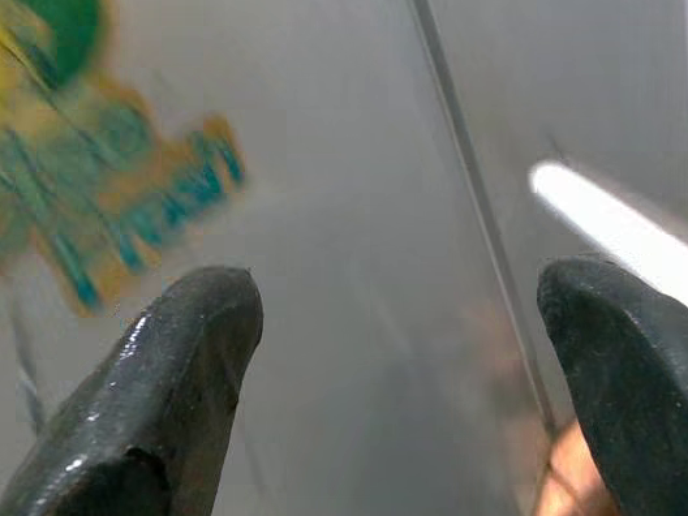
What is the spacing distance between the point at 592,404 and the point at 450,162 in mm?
424

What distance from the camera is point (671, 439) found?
6.3cm

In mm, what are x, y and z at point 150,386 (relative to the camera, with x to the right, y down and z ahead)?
(-23, 15, 64)

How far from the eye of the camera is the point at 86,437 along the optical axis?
0.059 meters

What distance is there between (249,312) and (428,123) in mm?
400

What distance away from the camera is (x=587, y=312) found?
0.265 ft

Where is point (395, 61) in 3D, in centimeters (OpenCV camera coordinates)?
(4.3, -16.2, 43.2)

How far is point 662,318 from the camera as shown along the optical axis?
0.225 ft

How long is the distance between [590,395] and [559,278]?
2.1 centimetres

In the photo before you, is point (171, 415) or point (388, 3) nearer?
point (171, 415)

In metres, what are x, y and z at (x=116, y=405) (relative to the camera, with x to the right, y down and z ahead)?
(-0.026, 0.017, 0.062)

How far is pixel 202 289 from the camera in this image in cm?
8.4

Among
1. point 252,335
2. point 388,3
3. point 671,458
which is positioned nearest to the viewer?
point 671,458

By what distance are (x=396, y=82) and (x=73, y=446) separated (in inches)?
16.56

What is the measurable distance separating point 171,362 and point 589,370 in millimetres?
63

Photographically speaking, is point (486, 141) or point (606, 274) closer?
point (606, 274)

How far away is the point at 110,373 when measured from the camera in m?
0.067

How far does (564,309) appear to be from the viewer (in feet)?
0.292

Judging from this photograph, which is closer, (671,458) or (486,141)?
(671,458)

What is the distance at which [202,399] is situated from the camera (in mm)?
73

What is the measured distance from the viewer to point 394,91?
17.28 inches

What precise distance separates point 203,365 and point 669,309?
0.212 feet

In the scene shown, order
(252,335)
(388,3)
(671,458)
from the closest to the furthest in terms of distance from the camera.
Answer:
(671,458) < (252,335) < (388,3)
